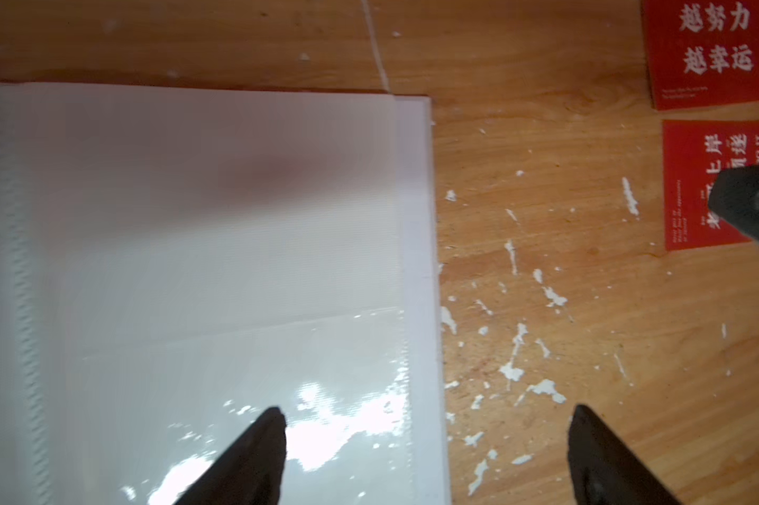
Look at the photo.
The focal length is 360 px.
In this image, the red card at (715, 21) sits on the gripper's right.
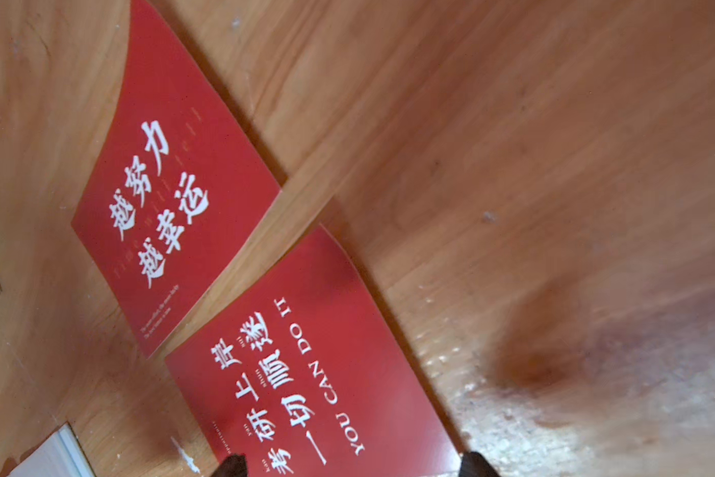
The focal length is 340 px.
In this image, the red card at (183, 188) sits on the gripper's left.
